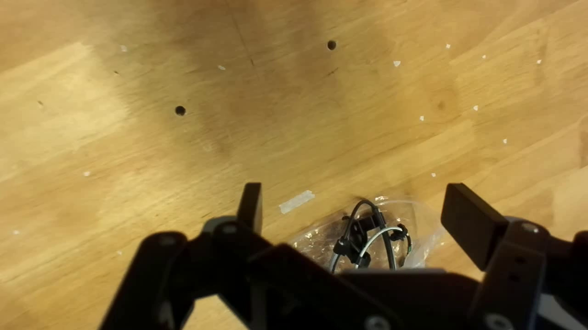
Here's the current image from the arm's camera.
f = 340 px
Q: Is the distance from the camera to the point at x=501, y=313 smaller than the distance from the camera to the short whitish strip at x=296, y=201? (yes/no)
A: Yes
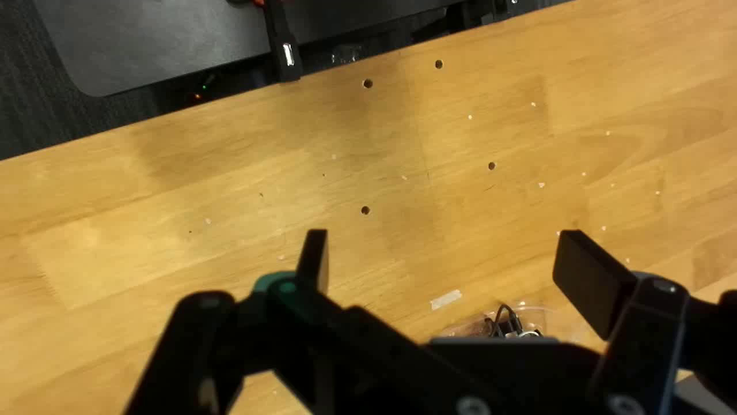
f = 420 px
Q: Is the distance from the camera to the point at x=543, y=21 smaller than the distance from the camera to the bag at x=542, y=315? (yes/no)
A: Yes
